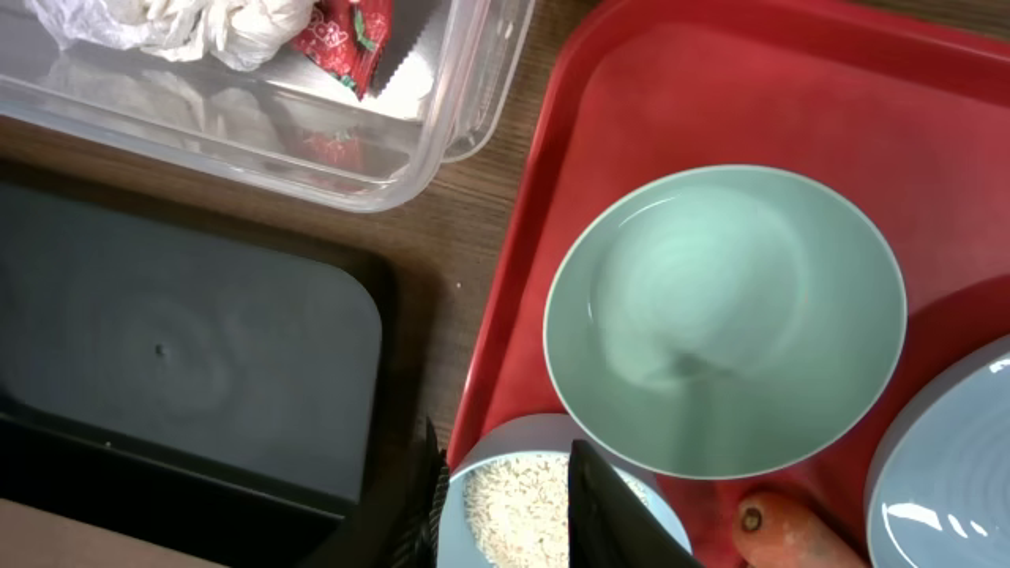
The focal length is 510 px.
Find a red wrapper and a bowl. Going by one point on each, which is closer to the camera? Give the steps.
Red wrapper: pixel (341, 40), depth: about 19.4 cm
Bowl: pixel (723, 321), depth: about 22.4 cm
Depths: 19.4 < 22.4
Closer: red wrapper
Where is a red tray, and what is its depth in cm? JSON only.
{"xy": [843, 93], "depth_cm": 18.9}
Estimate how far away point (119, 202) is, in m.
0.253
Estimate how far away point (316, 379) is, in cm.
26.9
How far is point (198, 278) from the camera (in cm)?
25.9
